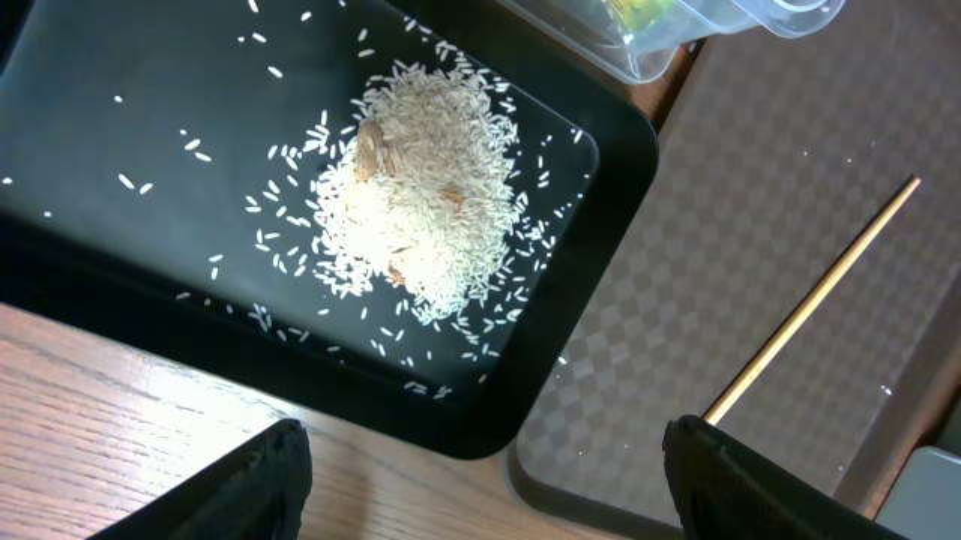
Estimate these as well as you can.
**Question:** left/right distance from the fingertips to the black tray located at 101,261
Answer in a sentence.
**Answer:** Relative to the jaws, the side-to-side position of the black tray located at 101,261 is 0.169 m left.

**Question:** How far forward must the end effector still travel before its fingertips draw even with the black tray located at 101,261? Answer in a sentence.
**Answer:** The forward offset of the black tray located at 101,261 from the gripper's fingertips along the gripper's axis is 0.122 m.

